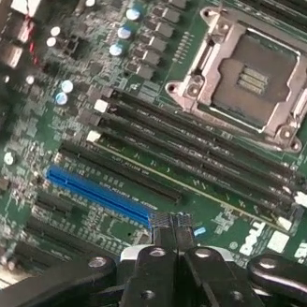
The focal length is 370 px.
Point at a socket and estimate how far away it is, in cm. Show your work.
Pixel: (255, 80)
Opposite edges: (228, 130), (275, 28)
Apparent size = √((275 − 228)² + (130 − 28)²) = 112 px
Physical size ≈ 7.6 cm
Distance from the camera = focal length × physical size / apparent size = 370 × 7.6 / 112 = 25.1 cm
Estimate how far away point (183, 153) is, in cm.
25.3
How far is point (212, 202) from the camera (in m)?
0.261
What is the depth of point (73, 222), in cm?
26.4
